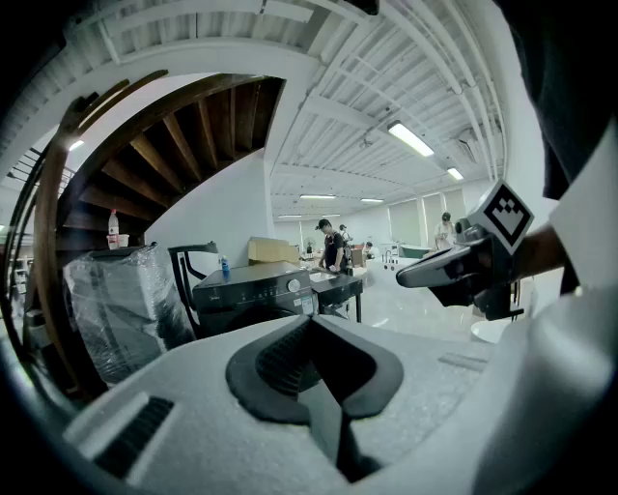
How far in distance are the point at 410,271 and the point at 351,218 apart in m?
6.295

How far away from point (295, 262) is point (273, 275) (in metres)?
0.812

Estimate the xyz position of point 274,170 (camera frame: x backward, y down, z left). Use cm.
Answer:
(-271.7, -148.6, 70.7)

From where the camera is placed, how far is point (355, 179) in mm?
3778

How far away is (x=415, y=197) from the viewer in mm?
4821

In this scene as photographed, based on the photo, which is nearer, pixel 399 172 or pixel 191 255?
pixel 191 255

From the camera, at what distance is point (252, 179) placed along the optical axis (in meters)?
1.999

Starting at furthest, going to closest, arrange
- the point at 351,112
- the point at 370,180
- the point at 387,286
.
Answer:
the point at 370,180 → the point at 387,286 → the point at 351,112

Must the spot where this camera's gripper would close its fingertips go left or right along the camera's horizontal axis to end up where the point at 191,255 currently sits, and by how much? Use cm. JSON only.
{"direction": "left", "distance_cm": 117.8}

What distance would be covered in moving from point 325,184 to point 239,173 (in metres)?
2.860

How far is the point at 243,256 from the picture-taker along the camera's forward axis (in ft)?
6.321

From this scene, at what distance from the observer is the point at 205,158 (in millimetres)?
1360

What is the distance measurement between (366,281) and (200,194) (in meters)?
4.062

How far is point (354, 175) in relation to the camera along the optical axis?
3.709m

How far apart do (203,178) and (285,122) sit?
49.94 inches

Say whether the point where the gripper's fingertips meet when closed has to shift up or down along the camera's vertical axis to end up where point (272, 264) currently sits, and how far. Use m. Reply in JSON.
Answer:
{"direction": "down", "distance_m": 0.102}

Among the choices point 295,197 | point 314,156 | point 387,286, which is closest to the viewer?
point 314,156

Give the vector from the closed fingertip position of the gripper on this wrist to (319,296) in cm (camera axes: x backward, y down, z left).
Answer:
(-113.1, 40.5, -7.4)

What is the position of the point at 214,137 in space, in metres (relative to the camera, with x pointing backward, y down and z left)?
(-1.244, -1.192, 1.061)

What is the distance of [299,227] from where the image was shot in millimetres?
5854

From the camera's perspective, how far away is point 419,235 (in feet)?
15.954

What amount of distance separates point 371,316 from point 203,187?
3.137m

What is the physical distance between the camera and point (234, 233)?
186.5 cm

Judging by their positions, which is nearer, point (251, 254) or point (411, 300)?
point (251, 254)

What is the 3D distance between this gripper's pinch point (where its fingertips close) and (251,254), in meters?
1.433

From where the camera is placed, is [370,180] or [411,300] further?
[370,180]

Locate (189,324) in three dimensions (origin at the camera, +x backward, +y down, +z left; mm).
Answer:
(-860, 623, 933)
